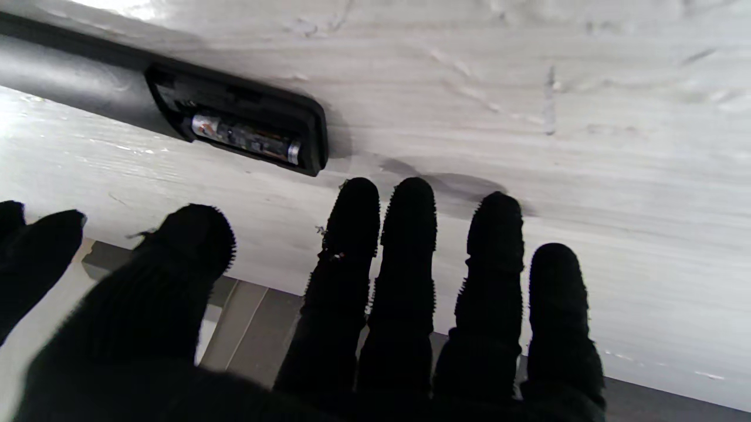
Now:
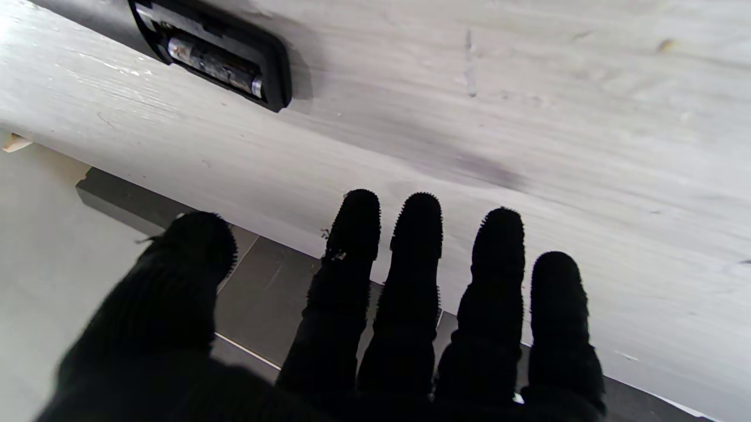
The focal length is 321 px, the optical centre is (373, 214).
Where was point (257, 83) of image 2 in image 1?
[293, 150]
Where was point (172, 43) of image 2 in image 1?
[196, 120]
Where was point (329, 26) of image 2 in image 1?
[377, 82]
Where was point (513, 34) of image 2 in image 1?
[610, 64]
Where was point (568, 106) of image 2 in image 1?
[671, 133]
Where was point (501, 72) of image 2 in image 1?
[589, 106]
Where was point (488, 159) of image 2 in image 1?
[561, 196]
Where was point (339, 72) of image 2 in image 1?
[385, 127]
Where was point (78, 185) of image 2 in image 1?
[85, 260]
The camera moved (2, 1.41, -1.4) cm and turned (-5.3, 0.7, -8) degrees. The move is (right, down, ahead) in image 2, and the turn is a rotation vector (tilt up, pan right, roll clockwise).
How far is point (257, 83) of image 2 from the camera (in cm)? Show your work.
In image 1: (293, 150)
Lens distortion: small
Without the rotation = (293, 150) rotated by (5.3, -0.7, 8) degrees = (299, 107)
Parallax in x = 299 − 257 = 42 px
Pixels from centre = 299 − 373 = -74 px
Depth = (focal length × move right − pixels from centre × move ahead) ÷ parallax = (321 × 2 − (-74) × (-1.4)) ÷ 42 = (642 − 103.6) ÷ 42 = 538.4 ÷ 42 = 12.8 cm
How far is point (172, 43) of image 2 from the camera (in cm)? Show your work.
In image 1: (196, 120)
Lens distortion: small
Without the rotation = (196, 120) rotated by (5.3, -0.7, 8) degrees = (202, 61)
Parallax in x = 202 − 172 = 30 px
Pixels from centre = 202 − 373 = -171 px
Depth = (focal length × move right − pixels from centre × move ahead) ÷ parallax = (321 × 2 − (-171) × (-1.4)) ÷ 30 = (642 − 239.4) ÷ 30 = 402.6 ÷ 30 = 13.4 cm
